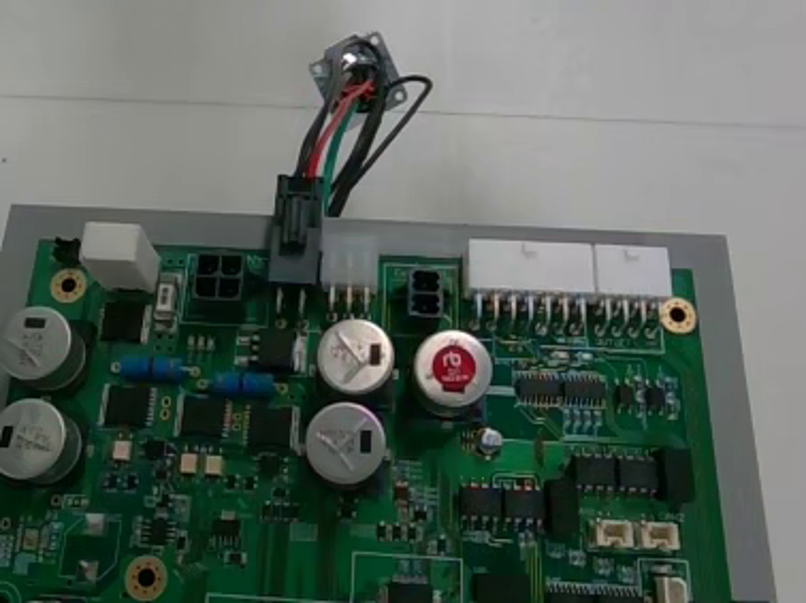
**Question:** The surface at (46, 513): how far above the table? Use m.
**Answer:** 0.130 metres

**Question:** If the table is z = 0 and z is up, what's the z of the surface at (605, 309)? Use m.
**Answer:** 0.139 metres

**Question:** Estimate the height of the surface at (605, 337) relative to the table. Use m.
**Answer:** 0.134 metres

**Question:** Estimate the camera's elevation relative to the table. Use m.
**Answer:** 0.339 metres

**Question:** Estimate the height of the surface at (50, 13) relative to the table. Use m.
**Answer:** 0.000 metres

